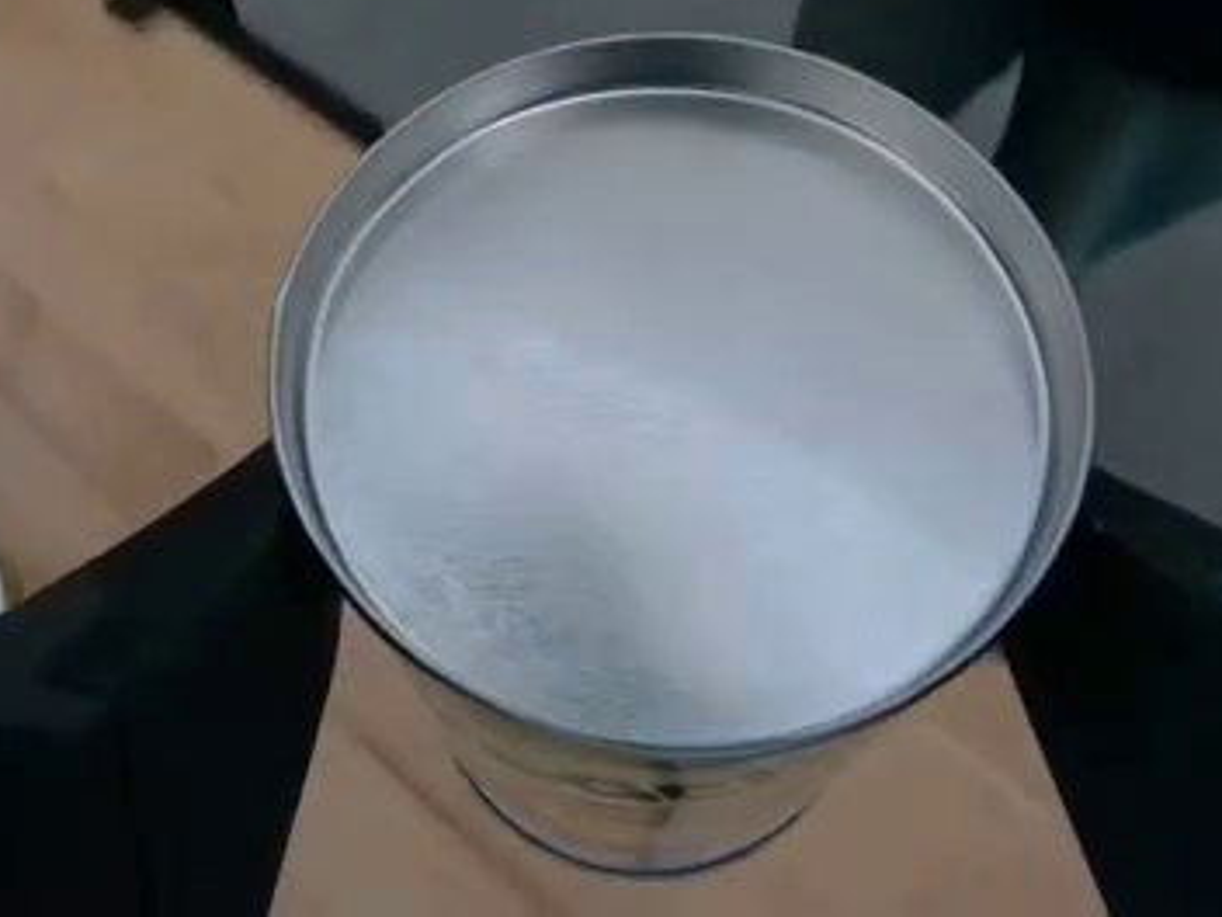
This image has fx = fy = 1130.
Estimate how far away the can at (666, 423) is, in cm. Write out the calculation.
Physical size ≈ 6.6 cm
Edges: (375, 628), (1004, 187)
Apparent size = sqrt((1004 - 375)^2 + (628 - 187)^2) = 768 px
Depth = focal length * physical size / apparent size = 1130 * 6.6 / 768 = 9.7 cm
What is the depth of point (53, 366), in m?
0.50
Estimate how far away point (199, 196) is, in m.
0.54
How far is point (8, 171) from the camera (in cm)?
54.5
